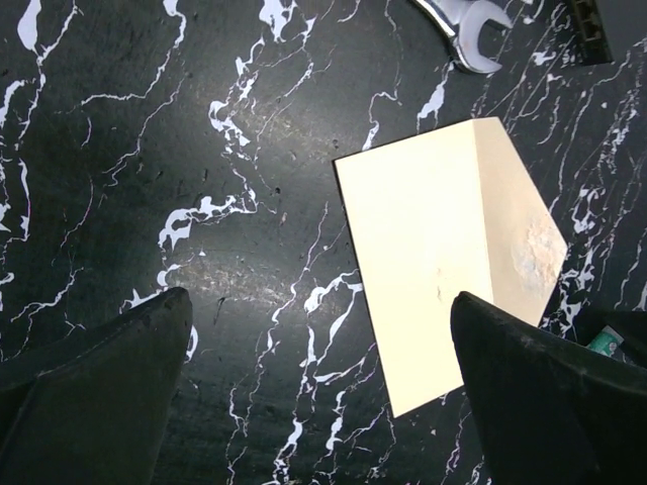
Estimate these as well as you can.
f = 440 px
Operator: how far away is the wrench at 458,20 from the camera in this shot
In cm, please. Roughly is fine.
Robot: Around 29 centimeters.
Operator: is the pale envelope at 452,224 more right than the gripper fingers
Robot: Yes.
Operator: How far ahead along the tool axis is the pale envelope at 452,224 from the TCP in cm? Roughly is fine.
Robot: Around 15 centimeters.
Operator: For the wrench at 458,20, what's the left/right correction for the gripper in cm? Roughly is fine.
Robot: 9 centimeters right.
